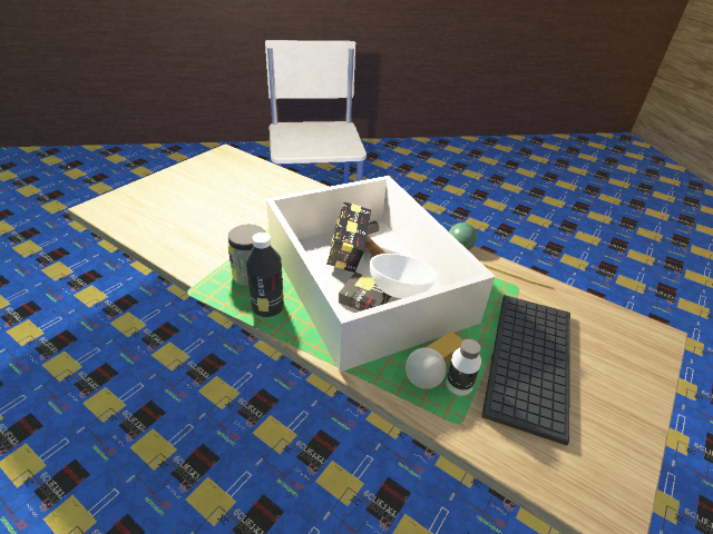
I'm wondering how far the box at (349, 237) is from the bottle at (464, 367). 362 mm
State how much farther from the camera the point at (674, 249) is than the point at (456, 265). 1551 mm
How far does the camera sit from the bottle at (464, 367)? 724 mm
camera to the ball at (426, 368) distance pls 731 mm
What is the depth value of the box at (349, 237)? 945 mm
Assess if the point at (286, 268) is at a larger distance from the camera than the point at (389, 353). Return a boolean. true
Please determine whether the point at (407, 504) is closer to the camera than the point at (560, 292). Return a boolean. false
